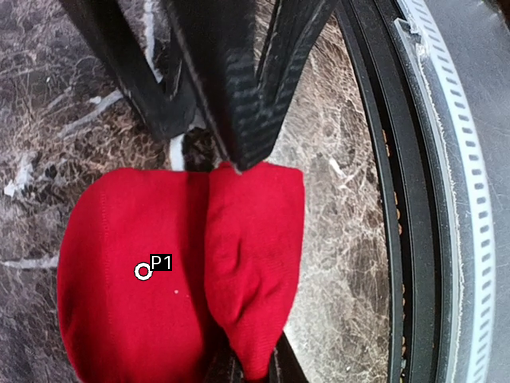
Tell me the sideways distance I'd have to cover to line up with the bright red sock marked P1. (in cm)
3.8 left
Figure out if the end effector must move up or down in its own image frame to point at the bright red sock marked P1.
up
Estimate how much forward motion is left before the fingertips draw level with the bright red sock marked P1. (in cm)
0.6
